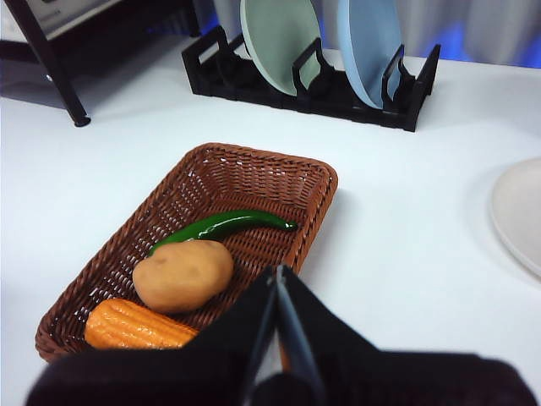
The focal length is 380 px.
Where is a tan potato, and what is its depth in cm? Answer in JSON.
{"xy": [175, 281], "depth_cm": 34.7}
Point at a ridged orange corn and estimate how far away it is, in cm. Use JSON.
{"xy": [119, 323], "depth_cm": 33.0}
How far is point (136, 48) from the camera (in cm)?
94.5
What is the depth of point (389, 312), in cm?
37.9
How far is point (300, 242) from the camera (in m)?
0.366
